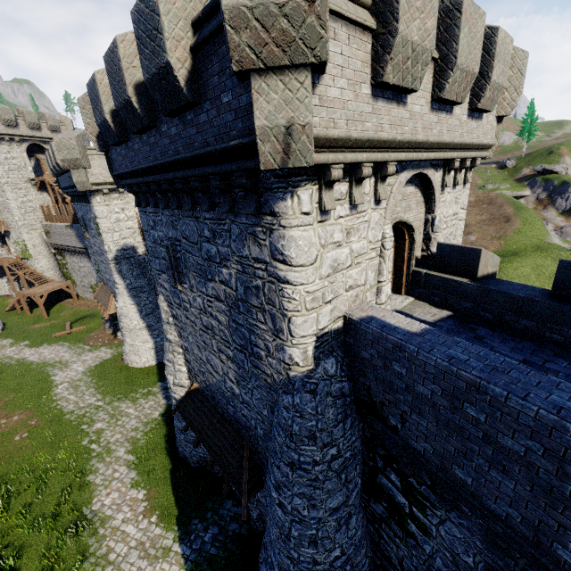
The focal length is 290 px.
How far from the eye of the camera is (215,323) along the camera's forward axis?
9.46 m

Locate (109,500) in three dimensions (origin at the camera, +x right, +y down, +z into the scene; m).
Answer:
(-8.40, 10.27, 13.61)

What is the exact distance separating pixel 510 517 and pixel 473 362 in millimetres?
2558

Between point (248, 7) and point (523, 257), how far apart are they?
36.2 m

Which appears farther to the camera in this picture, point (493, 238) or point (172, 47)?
point (493, 238)

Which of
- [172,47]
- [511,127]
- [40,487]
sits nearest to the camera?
[172,47]

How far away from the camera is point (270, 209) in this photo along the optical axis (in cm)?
568

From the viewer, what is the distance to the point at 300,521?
25.1 ft

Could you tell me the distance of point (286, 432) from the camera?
7.28 metres

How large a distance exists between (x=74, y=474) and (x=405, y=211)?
66.3 feet

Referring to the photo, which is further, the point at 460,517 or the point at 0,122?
the point at 0,122

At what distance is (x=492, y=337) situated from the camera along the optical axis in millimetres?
7449

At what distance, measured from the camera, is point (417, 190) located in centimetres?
905

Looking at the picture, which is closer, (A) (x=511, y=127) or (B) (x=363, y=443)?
(B) (x=363, y=443)

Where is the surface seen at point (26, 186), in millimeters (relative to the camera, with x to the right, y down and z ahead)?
(-32312, -12402, 35594)

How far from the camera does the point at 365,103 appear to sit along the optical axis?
5.29m

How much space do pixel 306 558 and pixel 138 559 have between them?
8.03 metres

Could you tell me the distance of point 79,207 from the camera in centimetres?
2411

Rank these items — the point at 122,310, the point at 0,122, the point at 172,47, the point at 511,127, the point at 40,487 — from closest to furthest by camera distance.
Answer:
the point at 172,47, the point at 40,487, the point at 122,310, the point at 0,122, the point at 511,127

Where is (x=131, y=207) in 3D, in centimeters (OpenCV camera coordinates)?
(-1139, -578, 2112)

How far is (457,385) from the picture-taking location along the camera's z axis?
16.3 ft

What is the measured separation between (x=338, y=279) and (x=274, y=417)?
4.41 metres

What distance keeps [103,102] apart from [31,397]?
2285 centimetres
